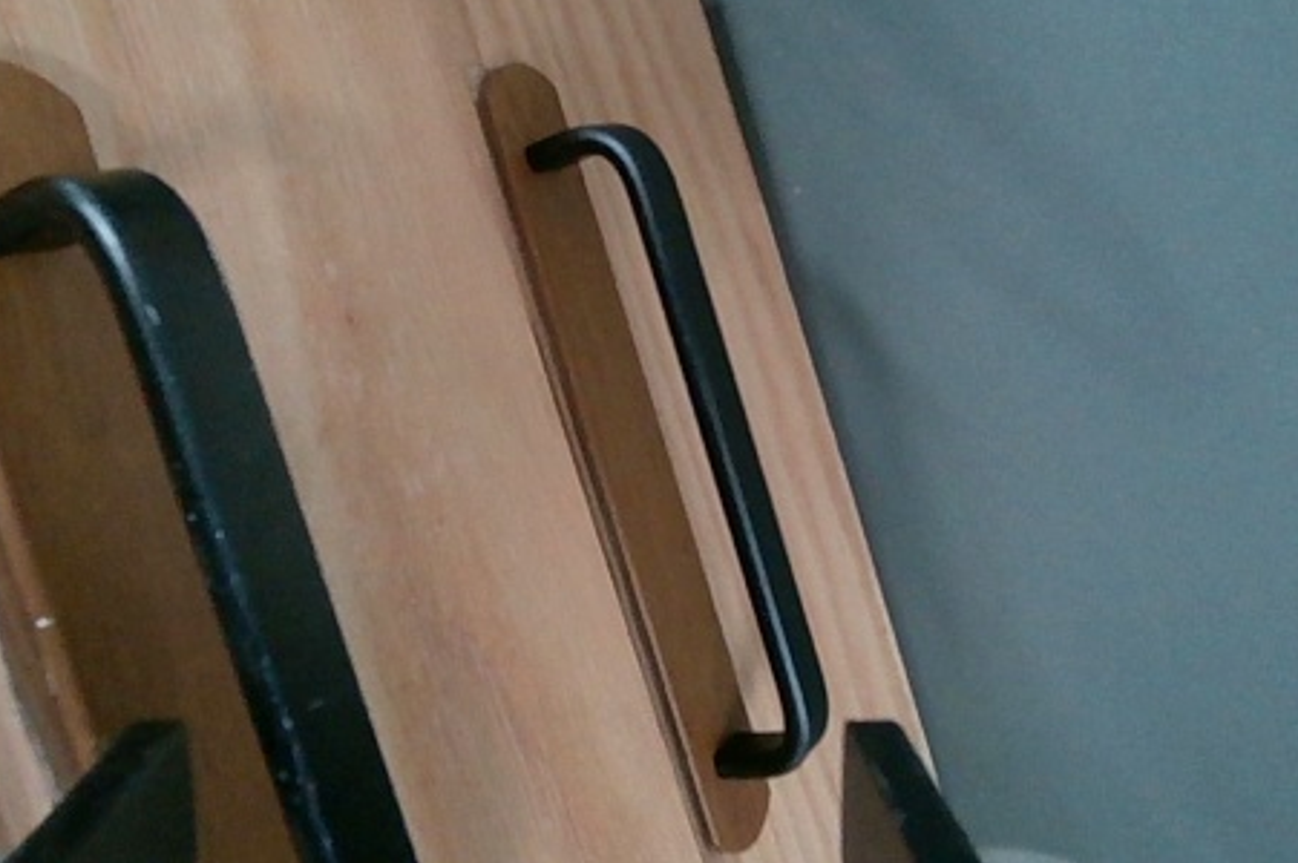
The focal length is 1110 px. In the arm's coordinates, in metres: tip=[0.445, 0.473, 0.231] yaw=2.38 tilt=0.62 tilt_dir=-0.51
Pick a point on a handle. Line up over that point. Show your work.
Handle: at (749, 755)
Where the gripper would land: (998, 341)
Error right in the picture ~ -0.017 m
Error up in the picture ~ -0.079 m
Picture right, in the arm's axes = (cos(yaw), sin(yaw)) = (cos(2.38), sin(2.38)) = (-0.724, 0.690)
Picture up, in the arm's axes = (-sin(yaw), cos(yaw)) = (-0.690, -0.724)
Move = error right * picture right + error up * picture up = -0.017 * (-0.724, 0.690) + (-0.079) * (-0.690, -0.724) = (0.067, 0.045) m
New position = tip + move = (0.445, 0.473) + (0.067, 0.045) = (0.512, 0.518) m
Length of the move = sqrt(0.067**2 + 0.045**2) = 0.081 m
Lined up before moving (within 0.02 m)? 0.081 >= 0.02, so no
